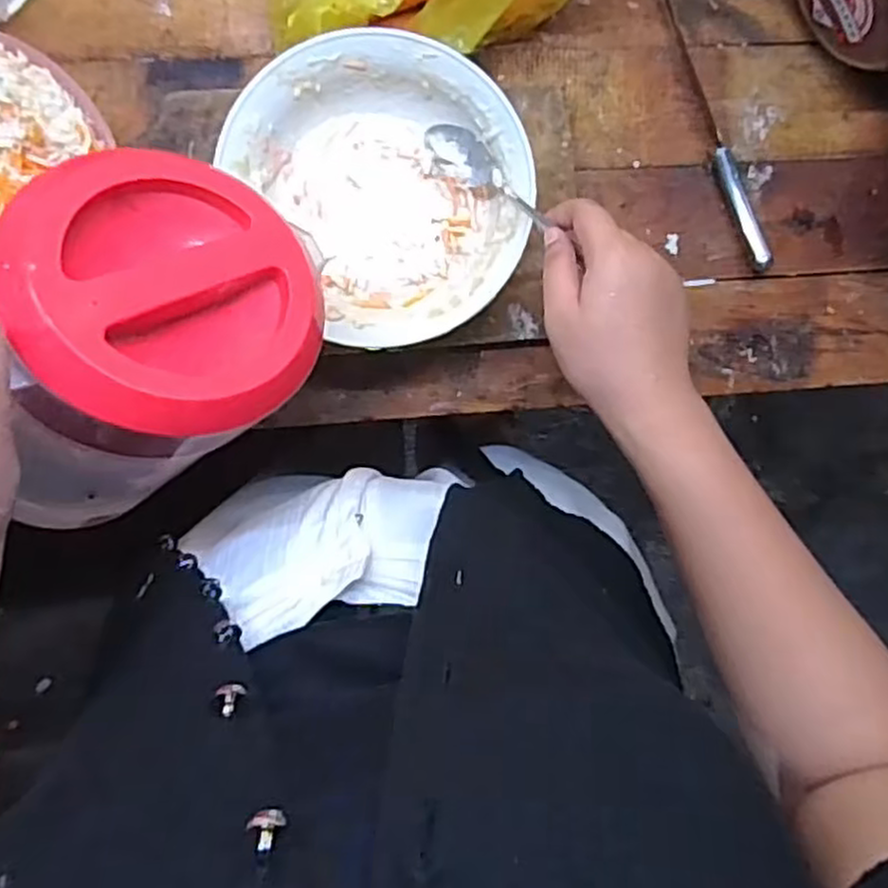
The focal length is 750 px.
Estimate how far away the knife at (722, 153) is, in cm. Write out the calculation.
Opposite edges: (663, 1), (767, 271)
Real span across the view ≈ 20.7 cm
Span in the image = √((767 - 663)² + (271 - 1)²) = 289 px
Depth = focal length · real span / span in the image = 750 · 20.7 / 289 = 53.7 cm
